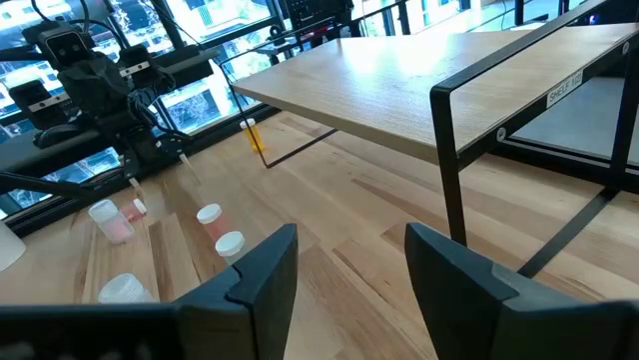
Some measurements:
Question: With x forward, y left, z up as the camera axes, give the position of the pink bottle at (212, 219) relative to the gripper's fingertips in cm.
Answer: (23.8, 13.3, -2.3)

